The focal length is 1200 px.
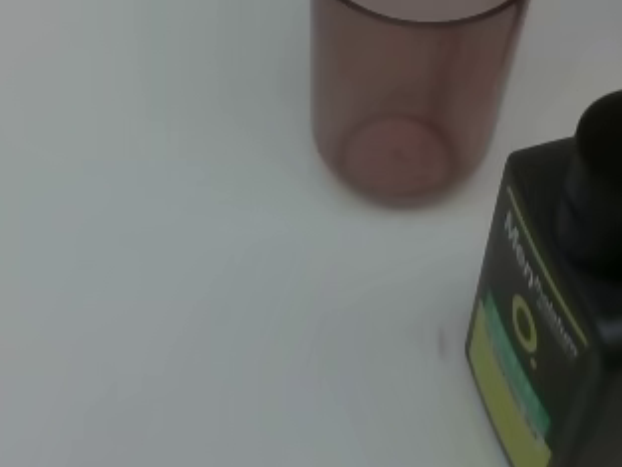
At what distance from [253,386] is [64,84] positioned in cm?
14.2

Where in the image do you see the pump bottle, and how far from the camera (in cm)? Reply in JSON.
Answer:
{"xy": [599, 334], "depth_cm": 27.4}

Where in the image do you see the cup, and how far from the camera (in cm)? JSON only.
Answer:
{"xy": [418, 30], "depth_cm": 33.7}

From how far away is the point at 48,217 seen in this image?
40.6 cm

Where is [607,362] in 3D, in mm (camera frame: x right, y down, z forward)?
(66, 29, 275)

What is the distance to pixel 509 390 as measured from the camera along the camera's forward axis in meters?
0.336

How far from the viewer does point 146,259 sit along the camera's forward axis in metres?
0.400

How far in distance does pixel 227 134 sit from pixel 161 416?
11.4 centimetres

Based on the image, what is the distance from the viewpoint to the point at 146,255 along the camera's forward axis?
0.401 metres

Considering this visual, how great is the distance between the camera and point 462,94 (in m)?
0.365

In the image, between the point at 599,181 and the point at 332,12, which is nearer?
the point at 599,181

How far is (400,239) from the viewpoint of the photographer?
16.22 inches

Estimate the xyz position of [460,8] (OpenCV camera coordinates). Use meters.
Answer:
(0.047, -0.071, 0.385)

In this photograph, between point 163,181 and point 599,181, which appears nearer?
point 599,181

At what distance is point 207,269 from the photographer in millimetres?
400

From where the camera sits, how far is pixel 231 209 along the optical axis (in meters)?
0.414

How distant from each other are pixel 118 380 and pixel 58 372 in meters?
0.019

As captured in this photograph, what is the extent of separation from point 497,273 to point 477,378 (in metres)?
0.053

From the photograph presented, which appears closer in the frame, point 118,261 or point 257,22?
point 118,261
